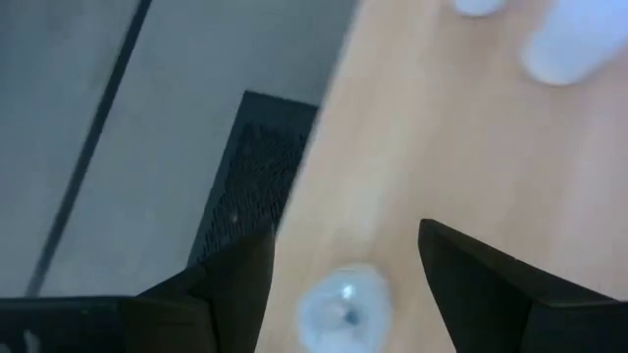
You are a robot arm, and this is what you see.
what depth is the upright blue bottle at pixel x=343, y=306 at
Roughly is fine. about 162 mm
The shelf at pixel x=432, y=147 is how far from the camera? Roughly is fine. about 165 mm
Say which is nearer to the lens: pixel x=405, y=147 or pixel x=436, y=261. pixel x=436, y=261
Based on this photo, what's the distance between the upright blue bottle at pixel x=343, y=306 and the shelf at pixel x=432, y=147? Roughly is fine. about 94 mm
